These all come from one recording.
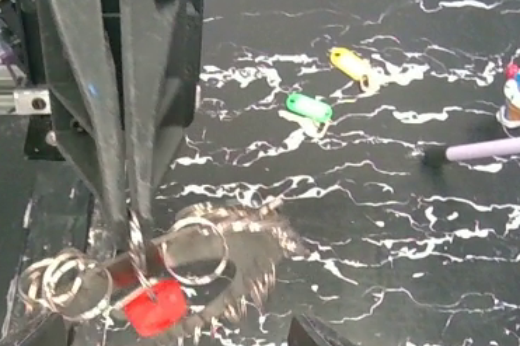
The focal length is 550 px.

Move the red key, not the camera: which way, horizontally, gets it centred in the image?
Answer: right
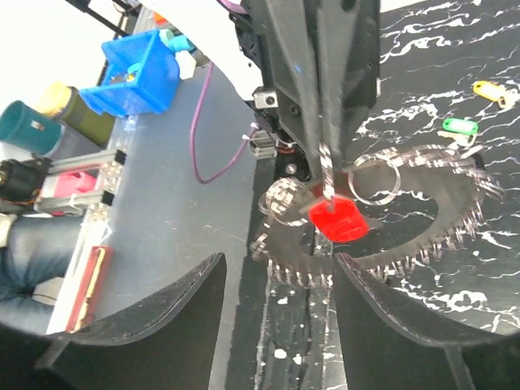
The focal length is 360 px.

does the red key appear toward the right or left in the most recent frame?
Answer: right
